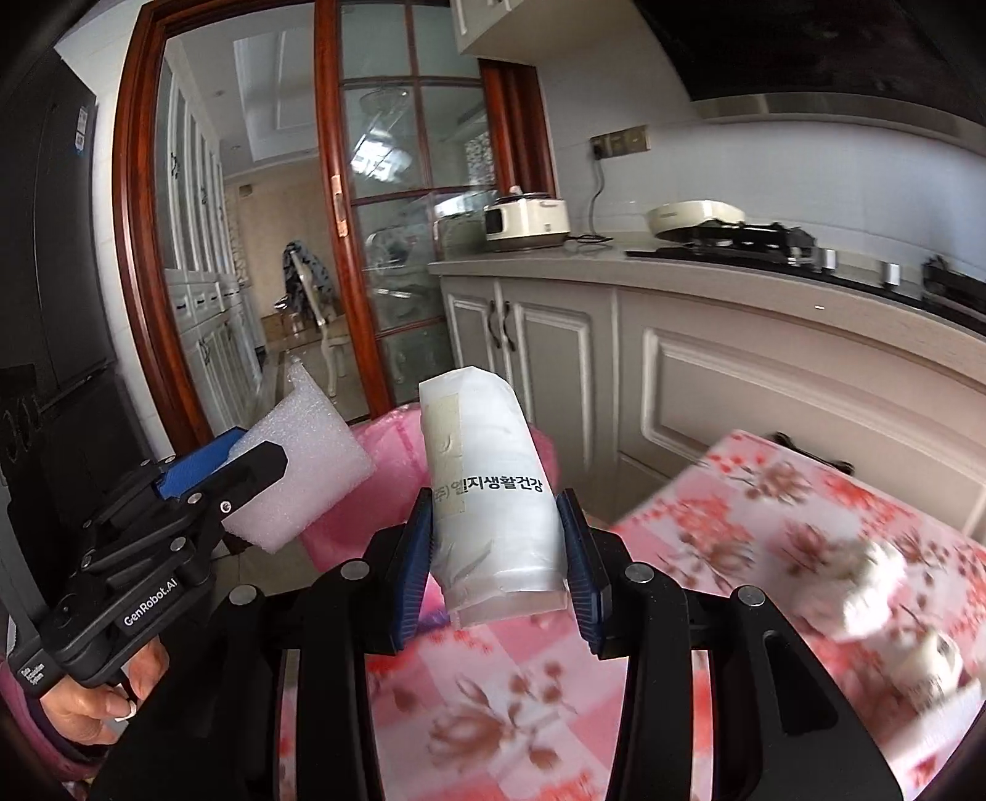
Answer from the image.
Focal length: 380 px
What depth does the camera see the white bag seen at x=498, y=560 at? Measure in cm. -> 9.2 centimeters.
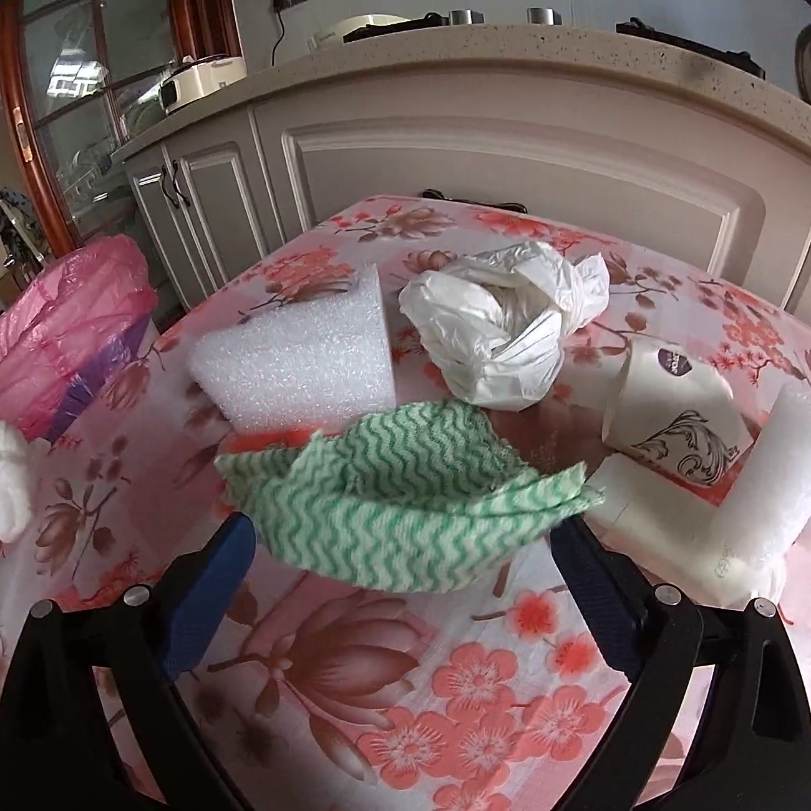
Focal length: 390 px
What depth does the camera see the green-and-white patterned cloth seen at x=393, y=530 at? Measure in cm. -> 9.9 centimeters.
